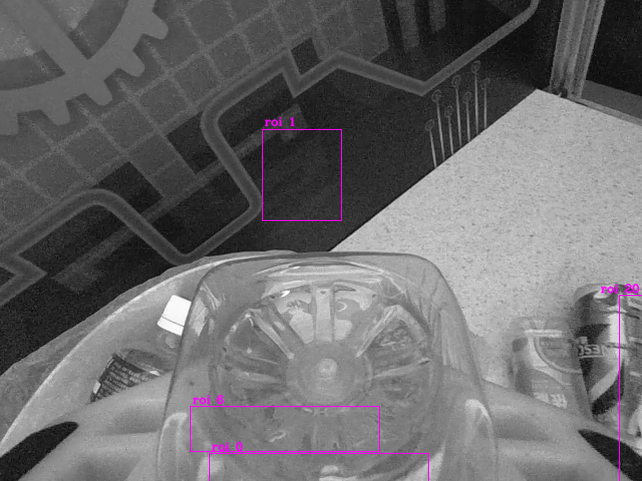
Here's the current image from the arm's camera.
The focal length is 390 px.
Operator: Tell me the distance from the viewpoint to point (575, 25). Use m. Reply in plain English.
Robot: Along the camera's viewing axis, point (575, 25) is 0.574 m out.
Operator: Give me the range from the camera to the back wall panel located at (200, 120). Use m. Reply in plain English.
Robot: Looking through the camera, the back wall panel located at (200, 120) is about 0.378 m away.
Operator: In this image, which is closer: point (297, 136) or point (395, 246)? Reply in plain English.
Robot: Point (297, 136) and point (395, 246) differ in depth, and the closer of them is point (297, 136).
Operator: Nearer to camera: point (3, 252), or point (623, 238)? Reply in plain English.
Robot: Measured from the camera, the closer of point (3, 252) and point (623, 238) is point (3, 252).
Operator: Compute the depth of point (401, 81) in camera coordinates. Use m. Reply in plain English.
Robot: Looking through the camera, point (401, 81) is about 0.486 m away.
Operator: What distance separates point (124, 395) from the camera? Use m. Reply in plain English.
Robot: The camera is separated from point (124, 395) by 0.073 m.
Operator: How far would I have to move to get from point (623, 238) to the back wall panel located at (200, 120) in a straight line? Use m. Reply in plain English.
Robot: The real-world distance between point (623, 238) and the back wall panel located at (200, 120) is approximately 0.505 m.
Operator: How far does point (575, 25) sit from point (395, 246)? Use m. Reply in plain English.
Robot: Measured in 3D, the distance from point (395, 246) to point (575, 25) is 0.425 m.
